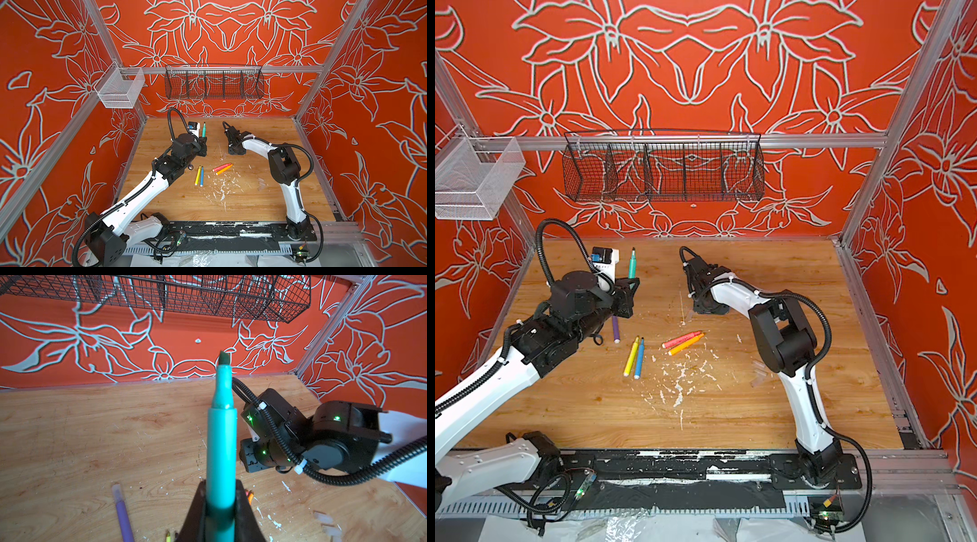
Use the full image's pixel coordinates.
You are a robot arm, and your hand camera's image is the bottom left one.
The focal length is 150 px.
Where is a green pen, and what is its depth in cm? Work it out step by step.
Position in the image: (221, 441)
Opposite edges: (206, 446), (236, 447)
Size in pixels = √((236 - 206)² + (447 - 446)²) = 30 px
Real size ≈ 1.4 cm
Distance = focal length × real size / size in pixels = 150 × 1.4 / 30 = 7.0 cm
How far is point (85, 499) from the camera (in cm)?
29.9
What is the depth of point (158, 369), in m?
0.543
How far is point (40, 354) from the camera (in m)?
0.397
